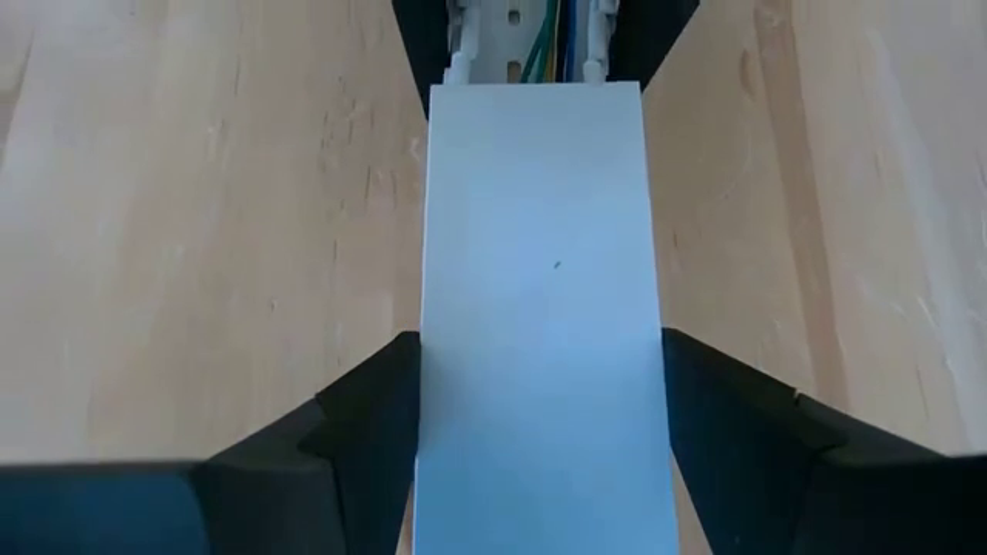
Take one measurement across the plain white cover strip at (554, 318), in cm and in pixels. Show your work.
Physical size ≈ 4.9 cm
Opposite edges: (421, 318), (659, 318)
Size in the image = 659 - 421 = 238 px
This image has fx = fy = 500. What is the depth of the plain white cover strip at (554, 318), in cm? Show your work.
Distance from the camera = focal length · physical size / size in the image = 500 · 4.9 / 238 = 10.3 cm
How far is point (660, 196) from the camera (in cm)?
17.0
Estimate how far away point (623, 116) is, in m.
0.114
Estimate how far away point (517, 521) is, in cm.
9.4
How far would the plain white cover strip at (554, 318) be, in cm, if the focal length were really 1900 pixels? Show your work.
Distance from the camera = focal length · physical size / size in the image = 1900 · 4.9 / 238 = 39.1 cm
